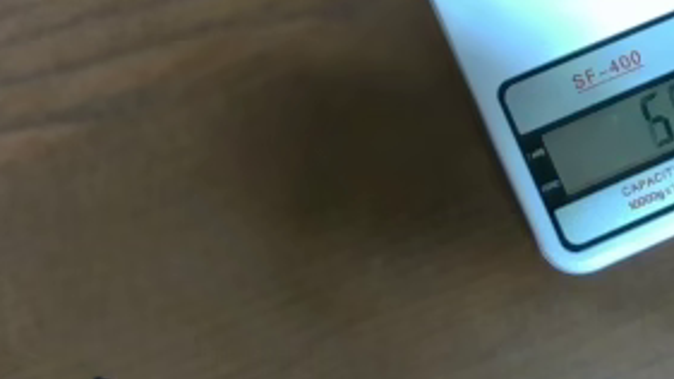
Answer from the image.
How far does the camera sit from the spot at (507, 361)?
Approx. 233 millimeters.
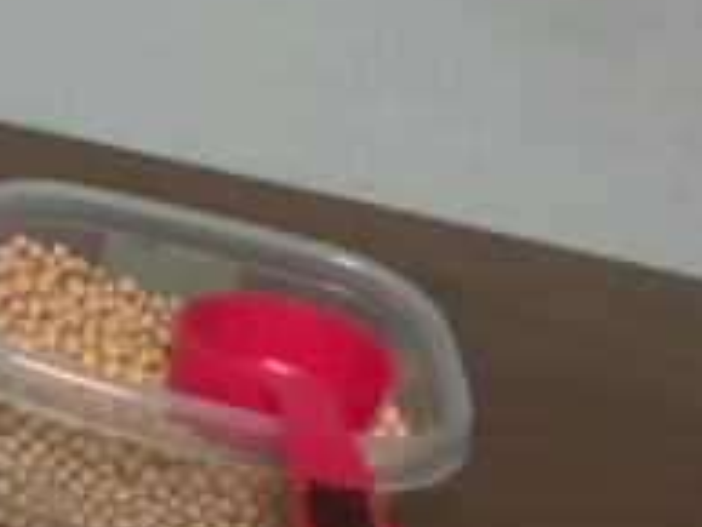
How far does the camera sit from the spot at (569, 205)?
Approx. 666 millimeters.
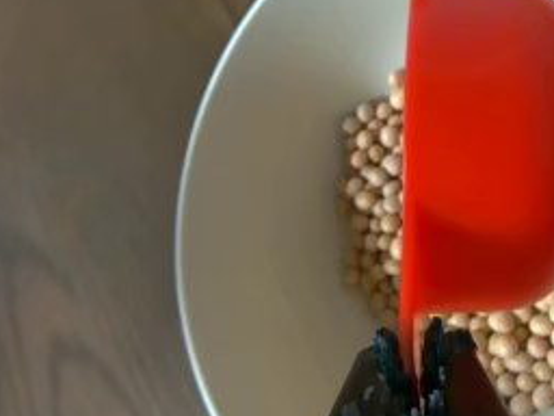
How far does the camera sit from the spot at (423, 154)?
Approx. 94 millimeters.
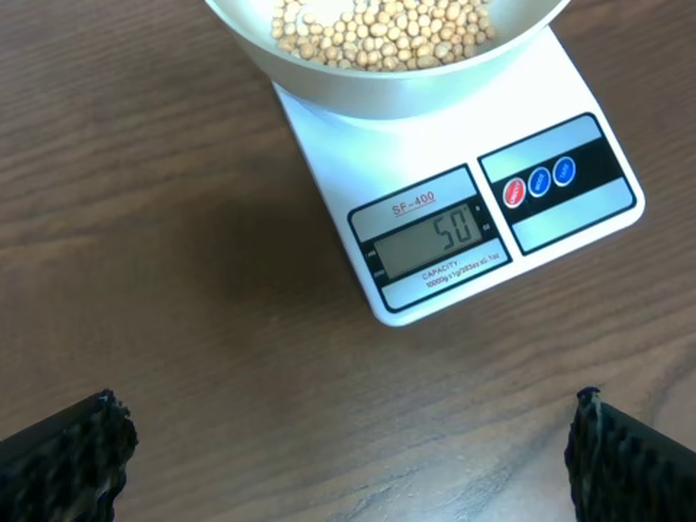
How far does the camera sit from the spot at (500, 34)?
Approx. 232 millimeters.
